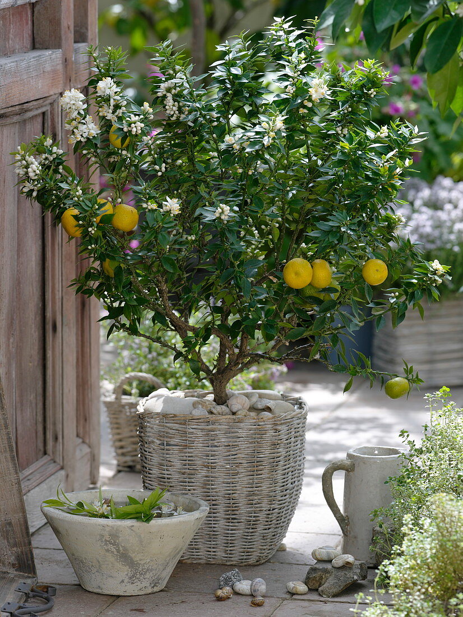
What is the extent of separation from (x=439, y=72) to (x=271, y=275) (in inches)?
42.8

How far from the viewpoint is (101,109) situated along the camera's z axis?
183 inches

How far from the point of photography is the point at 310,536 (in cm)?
583

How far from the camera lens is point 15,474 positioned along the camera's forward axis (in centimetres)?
480

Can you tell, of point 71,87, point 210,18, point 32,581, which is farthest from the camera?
point 210,18

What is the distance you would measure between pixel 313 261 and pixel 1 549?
125 cm

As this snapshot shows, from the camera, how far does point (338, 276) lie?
16.0ft

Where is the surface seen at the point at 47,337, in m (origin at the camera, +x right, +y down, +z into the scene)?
(-0.69, 0.11, 5.97)

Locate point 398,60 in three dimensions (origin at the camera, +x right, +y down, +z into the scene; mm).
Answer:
(1278, -1901, 12281)

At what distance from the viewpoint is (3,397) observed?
15.8 feet

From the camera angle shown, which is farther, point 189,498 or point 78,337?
point 78,337

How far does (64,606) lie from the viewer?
14.9ft

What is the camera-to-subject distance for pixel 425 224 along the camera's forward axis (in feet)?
33.7

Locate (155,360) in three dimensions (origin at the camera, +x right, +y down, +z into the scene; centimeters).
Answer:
(-35, 24, 746)

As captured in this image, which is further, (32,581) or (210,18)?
(210,18)

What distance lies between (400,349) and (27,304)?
4928 millimetres

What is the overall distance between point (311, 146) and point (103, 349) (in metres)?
8.24

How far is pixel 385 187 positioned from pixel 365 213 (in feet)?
0.48

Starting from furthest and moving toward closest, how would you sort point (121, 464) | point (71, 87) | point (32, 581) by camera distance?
point (121, 464)
point (71, 87)
point (32, 581)

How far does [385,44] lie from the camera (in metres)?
3.99

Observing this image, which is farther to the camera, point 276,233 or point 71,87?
point 71,87

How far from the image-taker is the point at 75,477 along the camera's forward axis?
6.54 metres

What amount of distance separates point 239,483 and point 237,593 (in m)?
0.42
